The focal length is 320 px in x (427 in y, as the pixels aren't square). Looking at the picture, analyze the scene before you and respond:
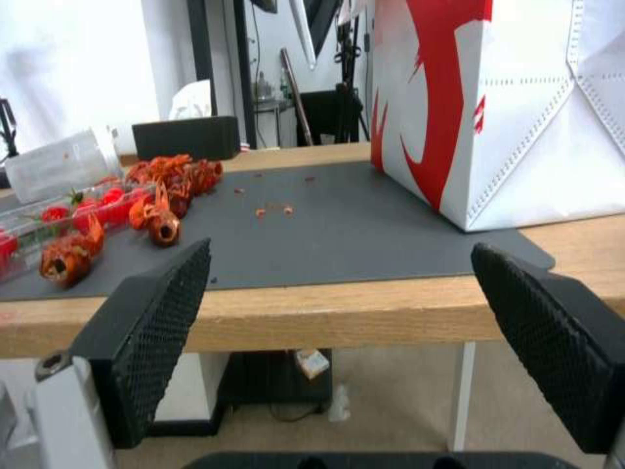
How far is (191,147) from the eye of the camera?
0.746 m

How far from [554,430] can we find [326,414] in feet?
2.456

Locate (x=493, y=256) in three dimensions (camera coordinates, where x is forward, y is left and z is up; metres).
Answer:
(0.109, -0.061, -0.005)

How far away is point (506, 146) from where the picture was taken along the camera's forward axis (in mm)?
262

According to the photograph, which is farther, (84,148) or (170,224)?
(84,148)

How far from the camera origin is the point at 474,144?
0.844 ft

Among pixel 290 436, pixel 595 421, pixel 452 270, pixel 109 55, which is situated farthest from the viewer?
pixel 290 436

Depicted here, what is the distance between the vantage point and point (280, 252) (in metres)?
0.282

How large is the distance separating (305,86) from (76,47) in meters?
2.172

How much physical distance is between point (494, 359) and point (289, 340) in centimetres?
136.9

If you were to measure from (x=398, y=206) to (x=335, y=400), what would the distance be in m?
0.966

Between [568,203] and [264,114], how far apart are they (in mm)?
1771

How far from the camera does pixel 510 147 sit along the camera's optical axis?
0.262 metres

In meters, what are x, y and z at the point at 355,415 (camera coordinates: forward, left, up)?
(1.139, -0.140, -0.479)

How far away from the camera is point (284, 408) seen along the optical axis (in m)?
1.181

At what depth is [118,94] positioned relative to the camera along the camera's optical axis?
79.5 centimetres

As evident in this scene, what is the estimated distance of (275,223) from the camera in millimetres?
345

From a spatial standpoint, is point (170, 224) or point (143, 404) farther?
point (170, 224)

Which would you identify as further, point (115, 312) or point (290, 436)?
point (290, 436)

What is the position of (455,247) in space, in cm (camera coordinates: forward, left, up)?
(25.7, -11.3, -0.6)

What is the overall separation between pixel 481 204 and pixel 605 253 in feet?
0.280

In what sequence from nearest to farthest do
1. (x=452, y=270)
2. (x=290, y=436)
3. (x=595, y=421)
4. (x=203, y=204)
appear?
1. (x=595, y=421)
2. (x=452, y=270)
3. (x=203, y=204)
4. (x=290, y=436)

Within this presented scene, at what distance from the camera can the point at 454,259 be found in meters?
0.240
